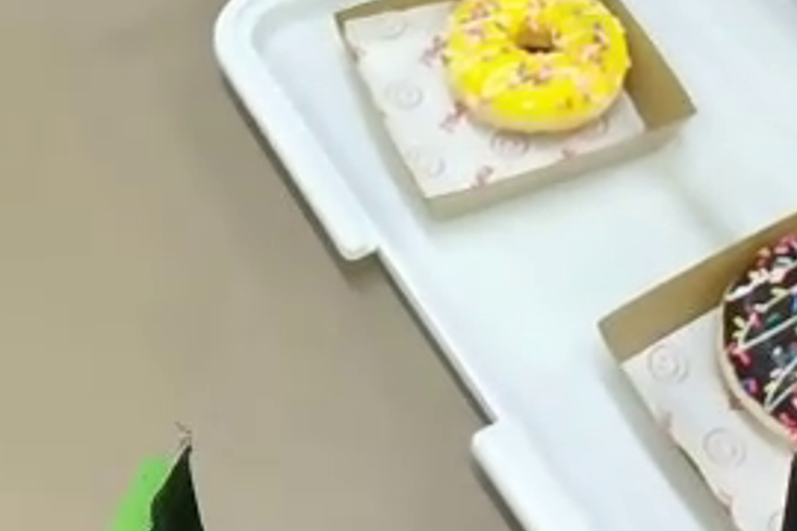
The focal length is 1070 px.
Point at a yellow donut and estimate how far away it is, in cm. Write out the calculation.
Pixel: (532, 45)
Edge pixels: (444, 54), (627, 54)
Size in pixels = 627 - 444 = 183 px
Real size ≈ 9.1 cm
Depth = focal length × real size / size in pixels = 1070 × 9.1 / 183 = 53.2 cm
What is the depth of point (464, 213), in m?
0.50
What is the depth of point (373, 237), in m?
0.47
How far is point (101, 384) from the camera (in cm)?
44.7
